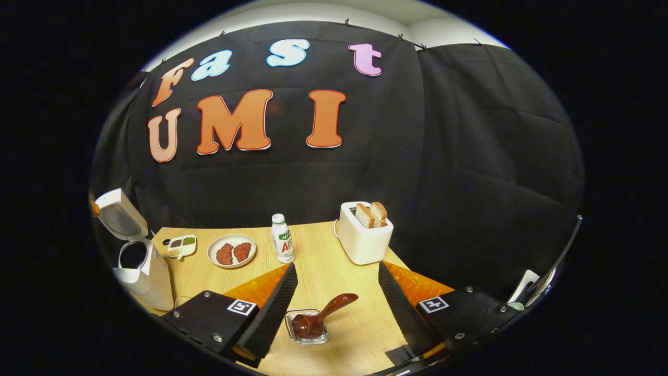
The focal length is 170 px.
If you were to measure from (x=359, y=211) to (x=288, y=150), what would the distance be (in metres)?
0.434

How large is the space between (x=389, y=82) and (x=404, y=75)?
0.418ft

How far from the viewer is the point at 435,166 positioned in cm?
70.5

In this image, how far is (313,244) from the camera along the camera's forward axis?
0.611m

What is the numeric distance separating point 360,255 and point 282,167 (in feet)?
1.726

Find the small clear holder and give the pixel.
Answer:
(318,340)

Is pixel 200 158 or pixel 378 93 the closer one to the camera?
pixel 200 158

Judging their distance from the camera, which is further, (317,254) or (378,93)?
(378,93)

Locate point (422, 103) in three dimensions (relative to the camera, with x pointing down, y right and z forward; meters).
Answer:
(-0.546, 0.474, 0.707)

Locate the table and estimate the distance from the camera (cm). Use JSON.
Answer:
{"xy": [334, 261], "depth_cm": 52.0}

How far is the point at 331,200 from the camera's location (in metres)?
0.843

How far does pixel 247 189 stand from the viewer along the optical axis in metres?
0.703

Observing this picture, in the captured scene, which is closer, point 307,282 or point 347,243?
point 307,282

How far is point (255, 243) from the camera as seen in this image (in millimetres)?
601

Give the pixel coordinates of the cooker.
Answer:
(151,277)

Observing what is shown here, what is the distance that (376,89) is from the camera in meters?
0.679

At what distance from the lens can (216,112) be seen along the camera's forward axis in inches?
20.37

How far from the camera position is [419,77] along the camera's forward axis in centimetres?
65.4

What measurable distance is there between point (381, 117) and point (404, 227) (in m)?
0.707

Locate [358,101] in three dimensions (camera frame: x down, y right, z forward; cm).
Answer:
(-48.3, 10.6, 68.7)
